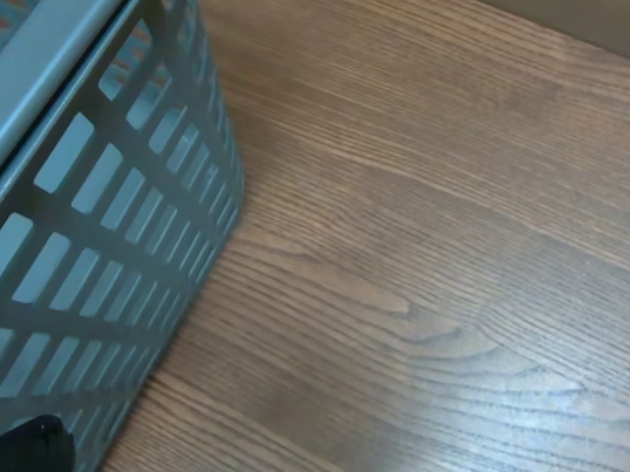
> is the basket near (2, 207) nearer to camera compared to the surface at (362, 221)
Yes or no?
Yes
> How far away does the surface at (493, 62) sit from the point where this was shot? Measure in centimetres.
I'd say 43.1 centimetres.
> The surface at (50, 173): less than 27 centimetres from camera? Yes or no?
Yes
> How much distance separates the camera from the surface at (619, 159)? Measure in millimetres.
Estimated at 395 millimetres.
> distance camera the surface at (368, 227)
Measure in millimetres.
Its depth is about 402 millimetres.
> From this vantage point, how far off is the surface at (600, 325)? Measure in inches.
About 14.3 inches.
